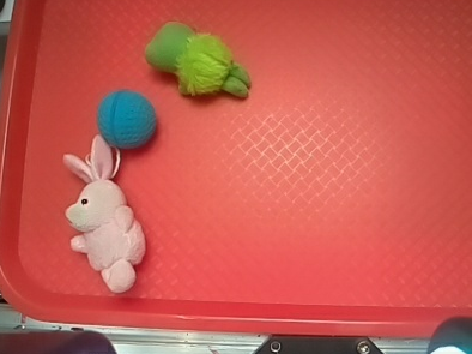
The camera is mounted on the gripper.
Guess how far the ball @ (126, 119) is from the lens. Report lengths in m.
0.293 metres
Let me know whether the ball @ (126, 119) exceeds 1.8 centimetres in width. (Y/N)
Y
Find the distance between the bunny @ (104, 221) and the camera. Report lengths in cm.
28.6 centimetres
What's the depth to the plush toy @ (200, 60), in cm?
29.7 centimetres
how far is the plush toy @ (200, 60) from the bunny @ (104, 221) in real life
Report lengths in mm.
140 millimetres
